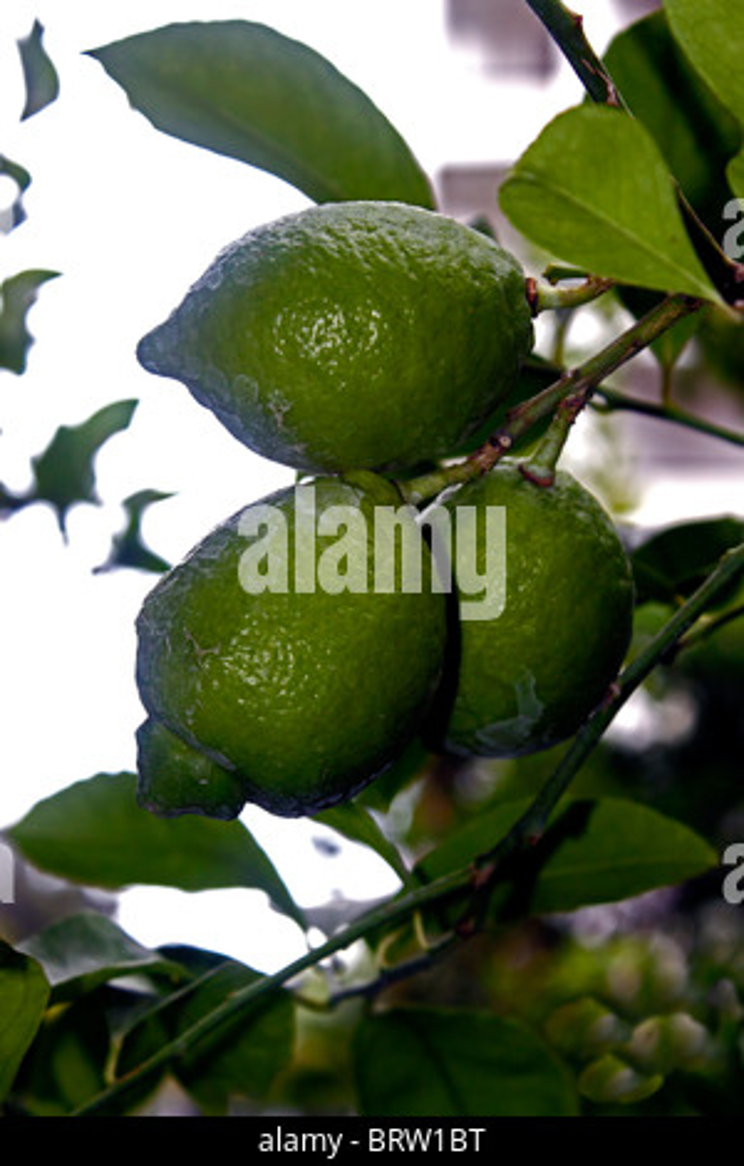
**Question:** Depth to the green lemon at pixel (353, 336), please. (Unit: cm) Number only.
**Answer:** 37.8

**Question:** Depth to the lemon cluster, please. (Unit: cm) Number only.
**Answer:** 38.2

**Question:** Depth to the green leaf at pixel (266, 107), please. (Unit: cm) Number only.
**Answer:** 46.1

